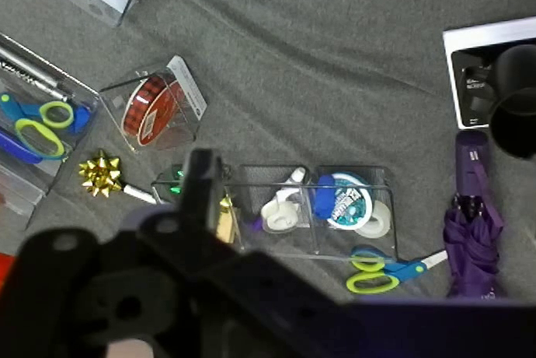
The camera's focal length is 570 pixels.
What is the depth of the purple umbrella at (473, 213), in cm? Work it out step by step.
True size ~ 6.7 cm
Opposite edges: (445, 213), (499, 214)
Apparent size = sqrt((499 - 445)**2 + (214 - 213)**2) = 54 px
Distance from the camera = focal length * true size / apparent size = 570 * 6.7 / 54 = 70.7 cm
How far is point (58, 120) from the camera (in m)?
0.83
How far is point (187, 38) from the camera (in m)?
0.73
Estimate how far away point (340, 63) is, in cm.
69.3
